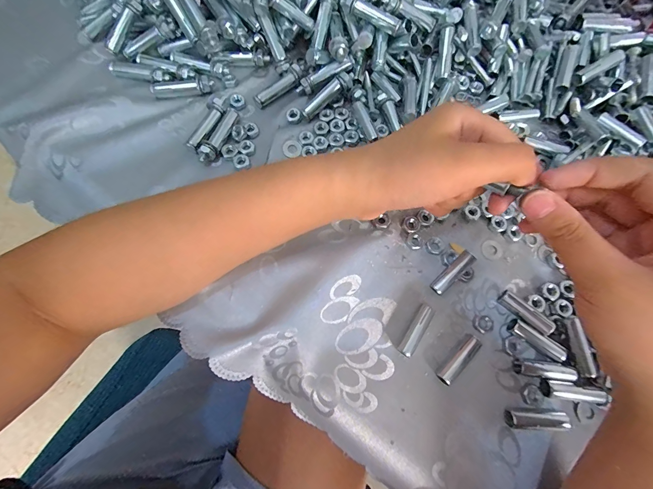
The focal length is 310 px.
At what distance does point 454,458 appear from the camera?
206 mm

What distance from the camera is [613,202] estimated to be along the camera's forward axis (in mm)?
163

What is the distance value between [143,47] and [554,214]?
35.4 cm

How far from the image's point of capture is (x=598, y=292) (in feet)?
0.477

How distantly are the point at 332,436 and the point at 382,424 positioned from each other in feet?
0.133

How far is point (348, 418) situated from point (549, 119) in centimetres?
30.7

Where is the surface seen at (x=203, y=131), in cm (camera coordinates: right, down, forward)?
(-10.4, -9.6, 26.4)

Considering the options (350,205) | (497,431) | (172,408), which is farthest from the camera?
(172,408)

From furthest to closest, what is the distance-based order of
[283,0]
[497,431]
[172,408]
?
[172,408]
[283,0]
[497,431]

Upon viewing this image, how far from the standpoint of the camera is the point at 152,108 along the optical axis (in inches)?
10.87

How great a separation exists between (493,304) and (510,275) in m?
0.028

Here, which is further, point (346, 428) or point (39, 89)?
point (39, 89)

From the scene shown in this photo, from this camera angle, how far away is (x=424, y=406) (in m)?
0.215

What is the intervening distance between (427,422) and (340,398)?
62 mm

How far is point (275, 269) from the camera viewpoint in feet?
0.782

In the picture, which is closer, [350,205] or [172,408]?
[350,205]

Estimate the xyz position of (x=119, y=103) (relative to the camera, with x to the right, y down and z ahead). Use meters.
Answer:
(-0.183, -0.125, 0.276)

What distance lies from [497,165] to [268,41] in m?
0.240

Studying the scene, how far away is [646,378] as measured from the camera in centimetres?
13.8

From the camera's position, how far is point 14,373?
0.563ft

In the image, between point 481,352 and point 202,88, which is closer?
point 481,352

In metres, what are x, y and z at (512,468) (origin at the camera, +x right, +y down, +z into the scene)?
(0.123, 0.148, 0.206)

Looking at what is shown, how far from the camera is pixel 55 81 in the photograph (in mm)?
281
